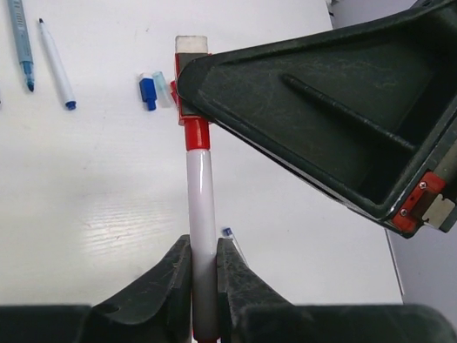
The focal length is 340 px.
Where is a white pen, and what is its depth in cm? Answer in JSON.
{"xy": [63, 82], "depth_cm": 31.0}
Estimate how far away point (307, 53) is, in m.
0.113
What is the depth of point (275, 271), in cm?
44.6
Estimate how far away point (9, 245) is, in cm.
26.3
